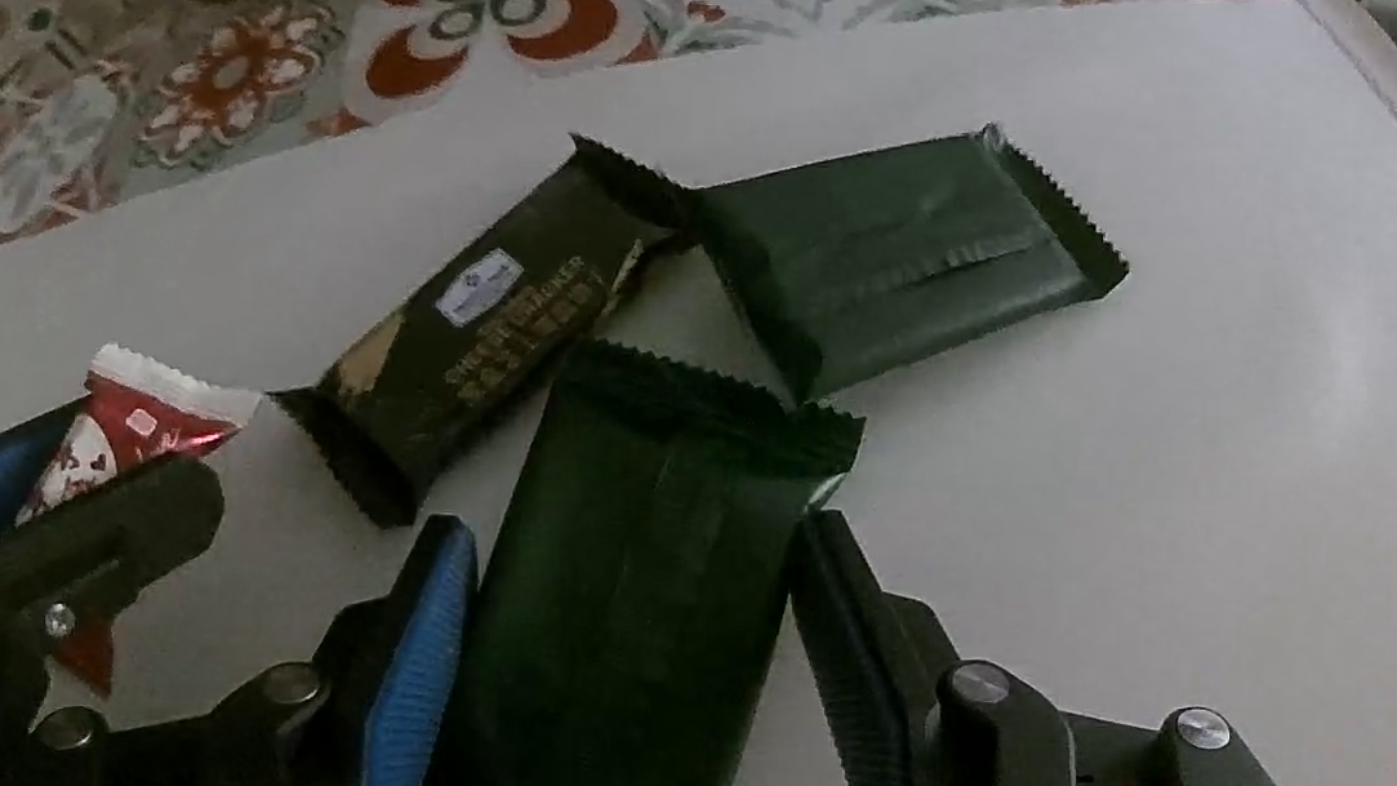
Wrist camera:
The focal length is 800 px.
In the OpenGL convention, where the camera looks down the negative z axis, which object has a z value nearer to zero, the black cracker bar or the dark green snack pack? Answer in JSON.
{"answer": "the dark green snack pack"}
Trimming the picture strip by strip from its bottom, does the dark green snack pack survive longer than the black cracker bar? Answer in JSON.
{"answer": "no"}
Suppose the dark green snack pack and the black cracker bar were shifted, keeping their distances from the camera, so it looked straight through both. Which would be at the back, the dark green snack pack or the black cracker bar? Answer in JSON.
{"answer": "the black cracker bar"}
Moving the black cracker bar the least distance sideways to touch a side border, which border, left or right, would it touch? Answer in JSON.
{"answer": "left"}
